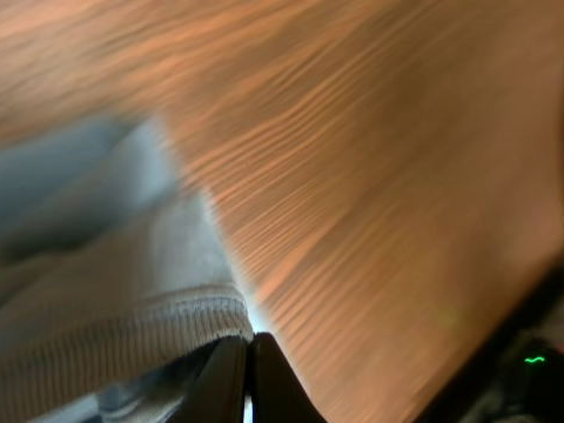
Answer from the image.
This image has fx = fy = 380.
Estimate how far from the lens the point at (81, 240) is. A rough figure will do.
Roughly 16 cm.
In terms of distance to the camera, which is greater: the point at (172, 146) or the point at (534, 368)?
The point at (534, 368).
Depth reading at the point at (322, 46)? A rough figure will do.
Roughly 21 cm.
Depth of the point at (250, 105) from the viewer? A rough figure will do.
Roughly 19 cm.
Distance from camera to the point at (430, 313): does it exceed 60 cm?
No.
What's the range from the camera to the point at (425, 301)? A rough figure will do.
Roughly 30 cm.
